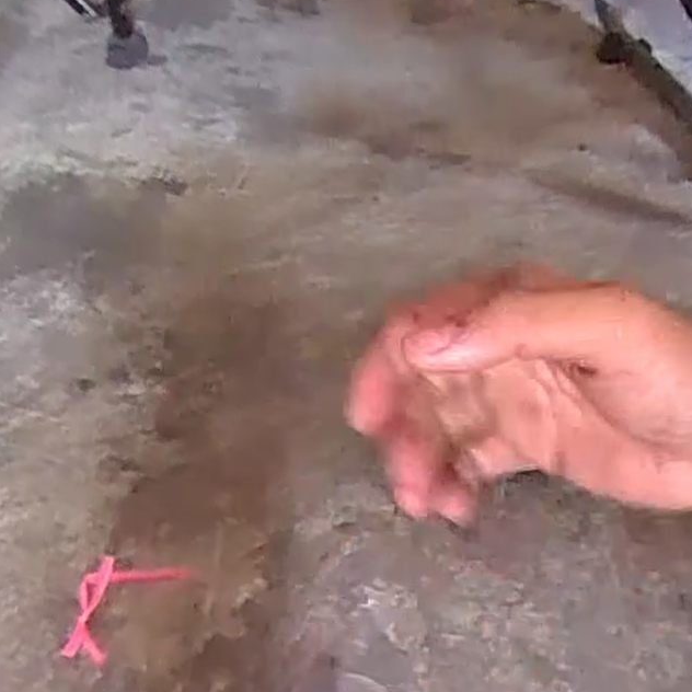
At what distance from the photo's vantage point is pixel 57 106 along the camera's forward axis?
3.362ft

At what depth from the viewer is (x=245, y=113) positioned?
1.06 meters

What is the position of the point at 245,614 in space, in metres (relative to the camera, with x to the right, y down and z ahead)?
(-0.069, 0.186, 0.602)

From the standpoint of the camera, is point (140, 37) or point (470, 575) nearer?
point (470, 575)

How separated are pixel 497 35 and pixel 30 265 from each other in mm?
660

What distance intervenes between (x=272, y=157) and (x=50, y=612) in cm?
56.8

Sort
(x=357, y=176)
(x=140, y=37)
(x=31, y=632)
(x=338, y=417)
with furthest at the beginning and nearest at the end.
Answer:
(x=140, y=37) > (x=357, y=176) > (x=338, y=417) > (x=31, y=632)

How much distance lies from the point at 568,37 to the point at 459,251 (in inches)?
17.80

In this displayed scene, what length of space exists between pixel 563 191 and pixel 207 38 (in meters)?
0.53

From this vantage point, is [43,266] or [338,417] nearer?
[338,417]

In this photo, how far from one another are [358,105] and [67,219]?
39.4 centimetres

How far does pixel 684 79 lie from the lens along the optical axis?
1.09m

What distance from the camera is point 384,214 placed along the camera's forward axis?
0.90 metres

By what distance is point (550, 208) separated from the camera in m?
0.90

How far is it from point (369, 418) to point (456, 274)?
59.4 cm

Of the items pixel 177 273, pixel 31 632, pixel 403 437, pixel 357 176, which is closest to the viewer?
pixel 403 437

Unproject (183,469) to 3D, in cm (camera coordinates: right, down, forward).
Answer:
(-12.6, 9.6, 68.0)

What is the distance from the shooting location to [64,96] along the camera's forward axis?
102.5 centimetres

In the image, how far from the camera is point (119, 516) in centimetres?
65.3

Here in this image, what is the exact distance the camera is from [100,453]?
69.3cm

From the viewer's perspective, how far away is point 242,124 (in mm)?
1042

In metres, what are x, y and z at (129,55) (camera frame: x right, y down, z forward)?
(-0.277, -0.372, 1.135)

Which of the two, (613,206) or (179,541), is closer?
(179,541)
